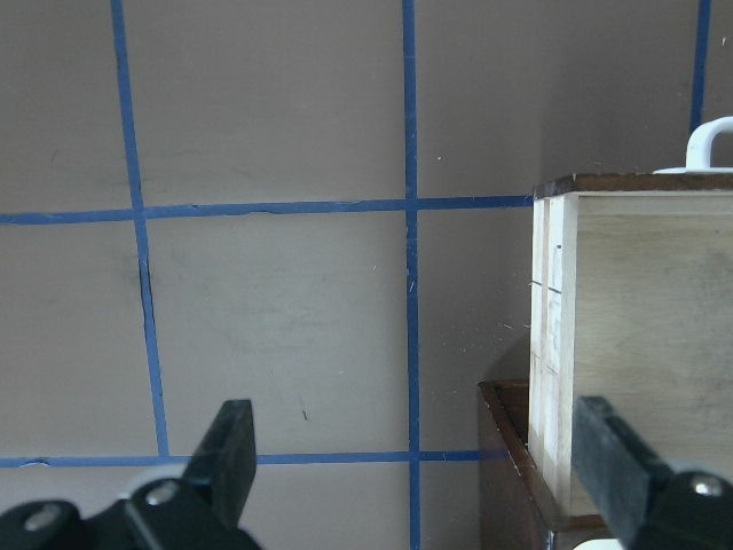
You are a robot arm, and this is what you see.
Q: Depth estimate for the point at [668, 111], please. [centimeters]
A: 44.2 cm
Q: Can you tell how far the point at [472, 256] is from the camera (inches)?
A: 18.3 in
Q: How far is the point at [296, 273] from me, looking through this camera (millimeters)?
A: 471 mm
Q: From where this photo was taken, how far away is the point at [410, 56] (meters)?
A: 0.438 m
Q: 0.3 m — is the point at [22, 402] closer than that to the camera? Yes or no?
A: No
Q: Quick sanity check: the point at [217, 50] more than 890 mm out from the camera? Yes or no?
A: No
